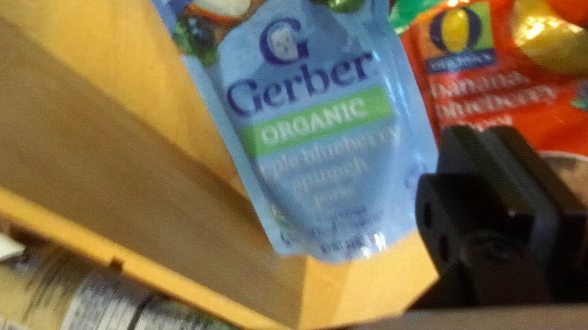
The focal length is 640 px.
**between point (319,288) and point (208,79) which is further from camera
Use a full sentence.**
Between point (319,288) and point (208,79), the greater distance from the camera belongs to point (319,288).

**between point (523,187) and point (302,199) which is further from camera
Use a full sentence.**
Between point (523,187) and point (302,199), the greater distance from the camera belongs to point (302,199).

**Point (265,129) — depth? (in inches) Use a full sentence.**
As far as I can tell, point (265,129) is 8.8 inches from the camera.

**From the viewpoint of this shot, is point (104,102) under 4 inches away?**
No.

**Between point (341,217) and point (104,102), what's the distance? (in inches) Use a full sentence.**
The distance from point (341,217) to point (104,102) is 3.9 inches.

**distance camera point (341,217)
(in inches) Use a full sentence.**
Point (341,217) is at a depth of 9.0 inches.

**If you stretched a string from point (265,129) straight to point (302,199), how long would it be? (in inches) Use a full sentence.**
In the real scene, point (265,129) and point (302,199) are separated by 1.1 inches, point to point.

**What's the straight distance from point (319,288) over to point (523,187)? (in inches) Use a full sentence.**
As the crow flies, point (319,288) to point (523,187) is 6.3 inches.

